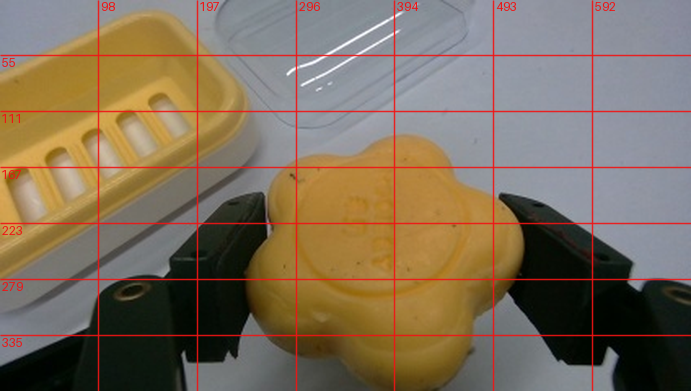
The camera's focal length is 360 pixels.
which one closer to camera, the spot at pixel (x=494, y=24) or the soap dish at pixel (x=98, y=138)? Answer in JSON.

{"estimate": "soap dish at pixel (x=98, y=138)"}

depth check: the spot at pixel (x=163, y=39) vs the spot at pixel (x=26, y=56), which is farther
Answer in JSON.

{"estimate": "spot at pixel (x=26, y=56)"}

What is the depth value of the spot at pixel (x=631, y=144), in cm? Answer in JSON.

{"estimate_cm": 16.5}

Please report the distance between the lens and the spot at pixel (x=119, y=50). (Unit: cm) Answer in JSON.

{"estimate_cm": 17.0}

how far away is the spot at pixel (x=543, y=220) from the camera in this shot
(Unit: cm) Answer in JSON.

{"estimate_cm": 7.9}

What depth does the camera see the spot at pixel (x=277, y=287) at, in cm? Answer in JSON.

{"estimate_cm": 6.6}

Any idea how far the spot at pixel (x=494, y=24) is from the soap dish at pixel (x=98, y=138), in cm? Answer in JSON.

{"estimate_cm": 22.4}

